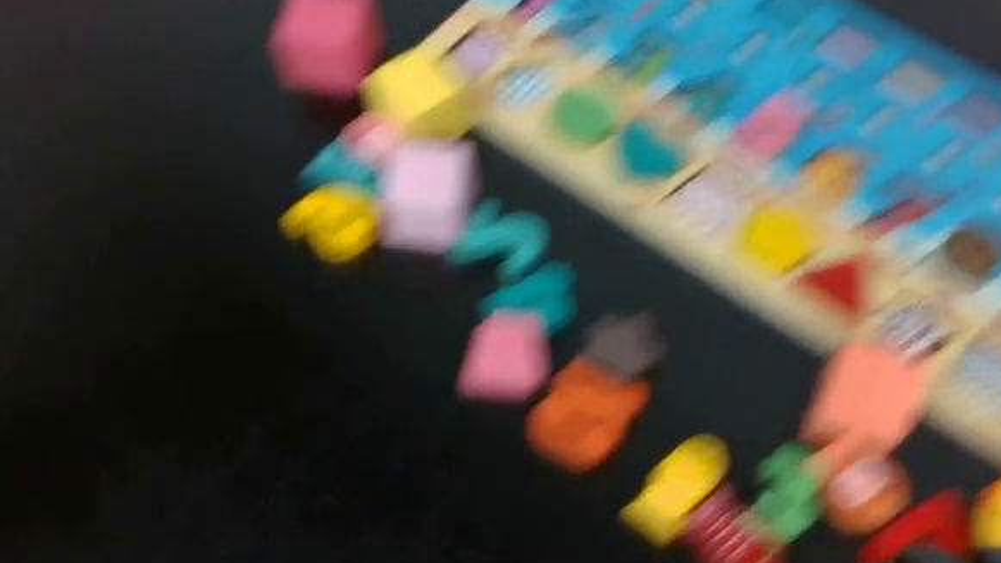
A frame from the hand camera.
To keep a tool well away from the teal heart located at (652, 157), on which side of the yellow block located at (416, 92) should it wait, left or right in the image? Left
Suppose the yellow block located at (416, 92) and the teal heart switched positions. On which side of the teal heart would the yellow block located at (416, 92) then be, left or right? Right
